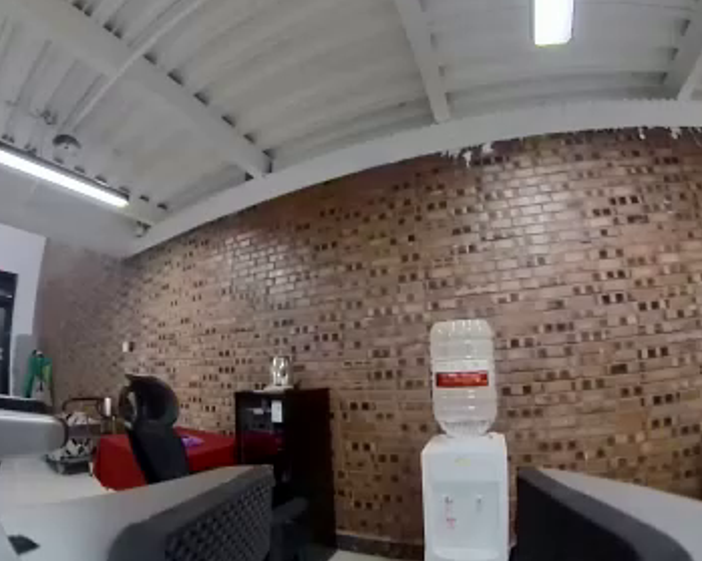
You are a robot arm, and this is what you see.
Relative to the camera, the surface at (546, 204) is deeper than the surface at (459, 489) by 25 in.
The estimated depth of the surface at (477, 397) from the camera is 37 in.
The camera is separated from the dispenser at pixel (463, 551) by 30 in.
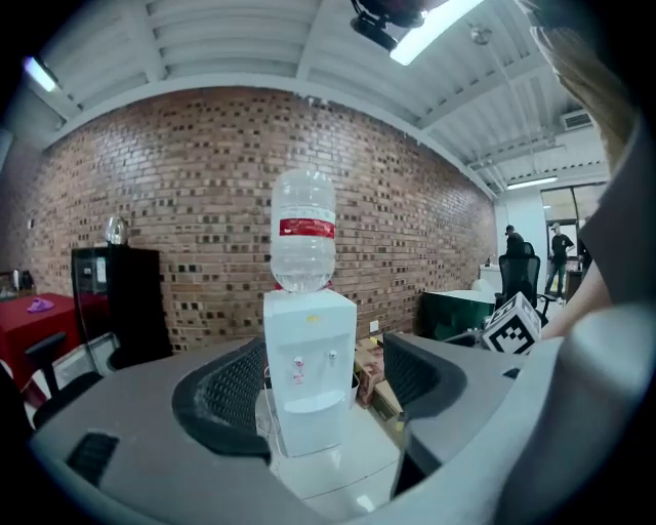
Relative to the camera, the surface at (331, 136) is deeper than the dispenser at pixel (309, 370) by 24 in.
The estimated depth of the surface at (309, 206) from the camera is 18 in.
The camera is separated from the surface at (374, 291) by 49 in.
